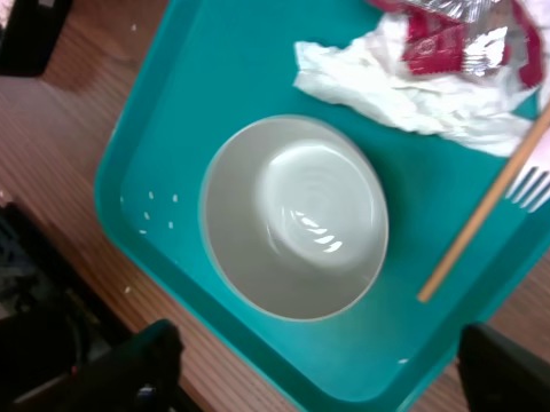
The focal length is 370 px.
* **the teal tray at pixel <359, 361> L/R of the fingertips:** right
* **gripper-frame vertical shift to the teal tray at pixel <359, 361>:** 14.0cm down
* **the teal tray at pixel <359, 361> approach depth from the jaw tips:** 12.2cm
